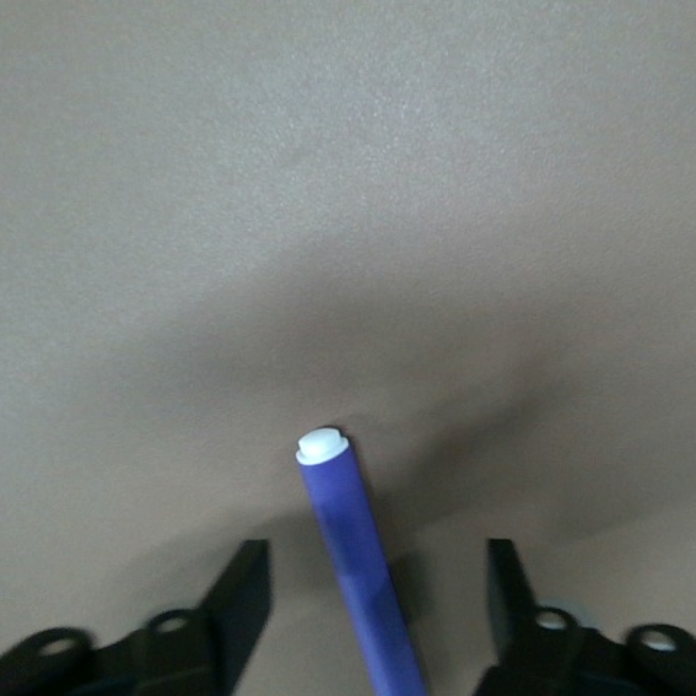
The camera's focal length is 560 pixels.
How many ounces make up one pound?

There are 16 ounces in one pound.

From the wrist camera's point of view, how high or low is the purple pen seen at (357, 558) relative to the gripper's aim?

6 millimeters up

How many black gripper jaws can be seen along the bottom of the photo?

Two

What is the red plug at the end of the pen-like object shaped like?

The plug at the visible end is white, not red, and it has a rounded, stepped shape.

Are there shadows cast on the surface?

Yes, there are

